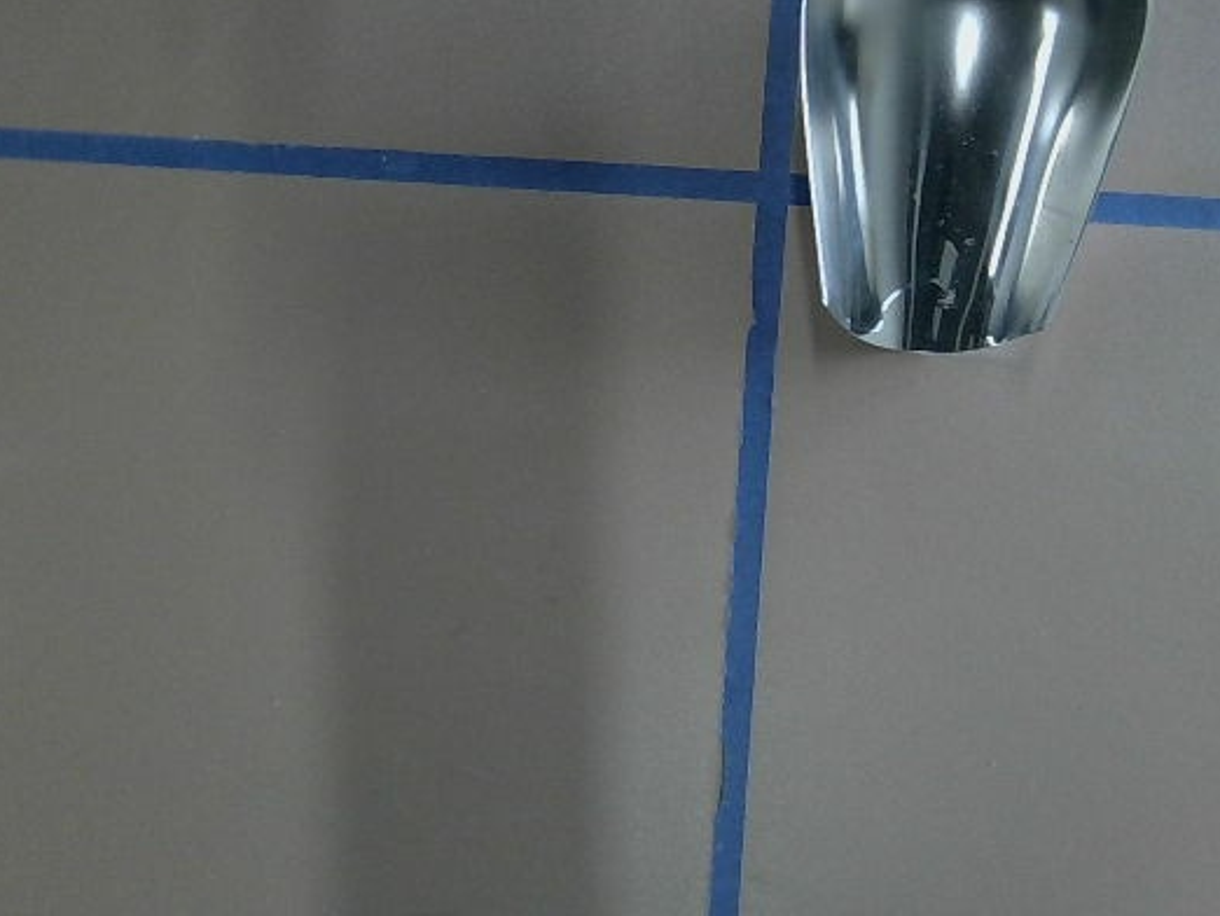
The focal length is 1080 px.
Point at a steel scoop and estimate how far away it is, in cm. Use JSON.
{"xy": [973, 99], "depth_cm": 30.8}
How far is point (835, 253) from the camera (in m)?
0.328
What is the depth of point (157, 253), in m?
0.353
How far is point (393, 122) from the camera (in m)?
0.349
